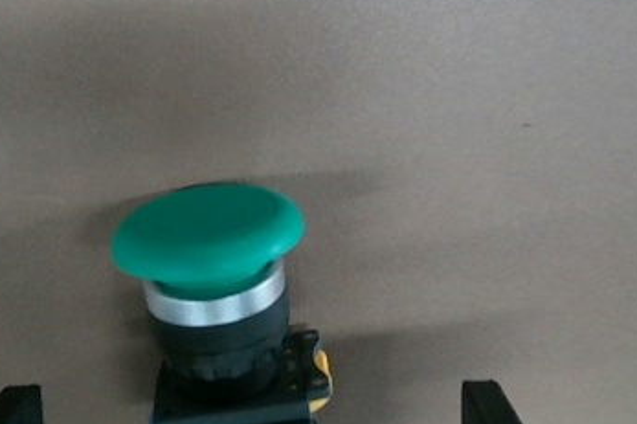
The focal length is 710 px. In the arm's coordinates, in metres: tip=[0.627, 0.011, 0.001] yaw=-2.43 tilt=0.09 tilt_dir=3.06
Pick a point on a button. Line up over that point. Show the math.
Button: pixel (232, 391)
Going straight down, the gripper lands at: (253, 395)
Gap right in the picture ≈ -0.005 m
Gap up in the picture ≈ 0.010 m
Picture right, in the arm's axes = (cos(yaw), sin(yaw)) = (cos(-2.43), sin(-2.43)) = (-0.757, -0.653)
Picture up, in the arm's axes = (-sin(yaw), cos(yaw)) = (0.653, -0.757)
Move = gap right × picture right + gap up × picture up = -0.005 × (-0.757, -0.653) + 0.010 × (0.653, -0.757) = (0.010, -0.004) m
Goal = tip + move = (0.627, 0.011) + (0.010, -0.004) = (0.637, 0.007) m
Distance to move = √(0.010² + (-0.004)²) = 0.011 m
Lined up already (within 0.02 m)? 0.011 < 0.02, so yes
